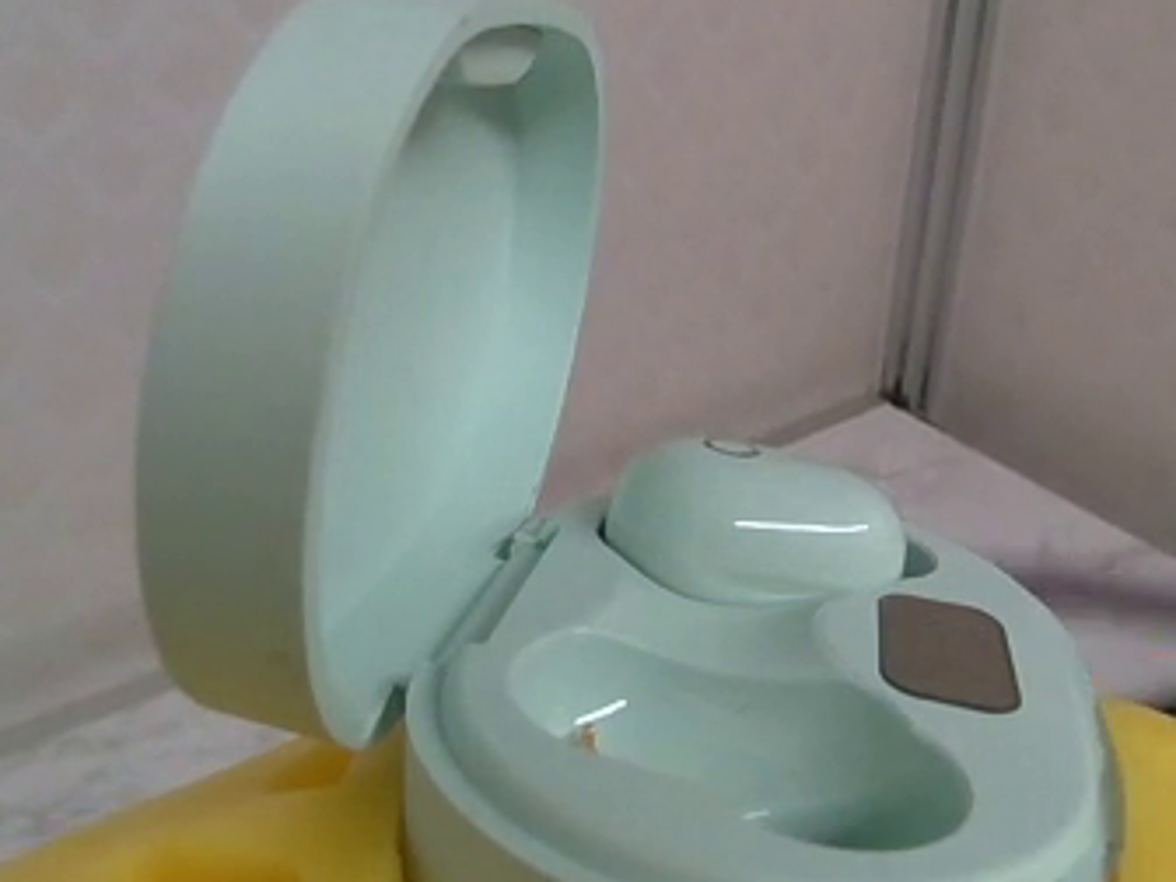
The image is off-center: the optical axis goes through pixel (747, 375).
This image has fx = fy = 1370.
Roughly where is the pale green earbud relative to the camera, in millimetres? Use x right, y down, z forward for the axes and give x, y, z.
(-1, 10, 91)
